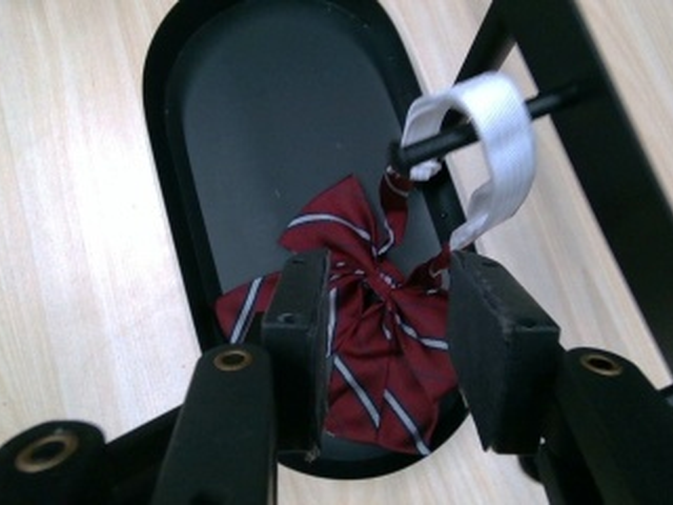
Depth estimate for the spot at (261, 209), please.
Looking through the camera, the spot at (261, 209) is about 11.0 in away.
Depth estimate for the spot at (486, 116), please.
Looking through the camera, the spot at (486, 116) is about 3.5 in away.
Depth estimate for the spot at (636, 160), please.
Looking through the camera, the spot at (636, 160) is about 3.4 in away.
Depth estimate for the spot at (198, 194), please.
Looking through the camera, the spot at (198, 194) is about 11.1 in away.
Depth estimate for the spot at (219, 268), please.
Looking through the camera, the spot at (219, 268) is about 10.8 in away.
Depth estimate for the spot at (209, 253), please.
Looking through the camera, the spot at (209, 253) is about 10.8 in away.
